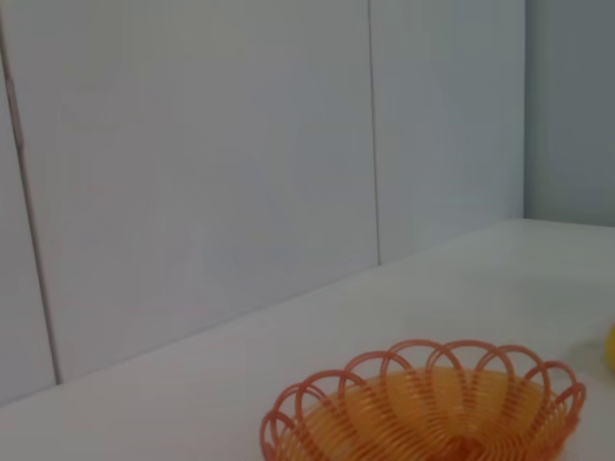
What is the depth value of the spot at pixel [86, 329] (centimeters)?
46cm.
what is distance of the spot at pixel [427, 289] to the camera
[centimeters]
62cm.
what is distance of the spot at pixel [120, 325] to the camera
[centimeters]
48cm.
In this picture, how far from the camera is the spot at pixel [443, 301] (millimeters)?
577mm.
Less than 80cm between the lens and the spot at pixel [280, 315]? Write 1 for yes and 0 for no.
1
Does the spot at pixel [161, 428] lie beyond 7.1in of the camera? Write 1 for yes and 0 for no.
1
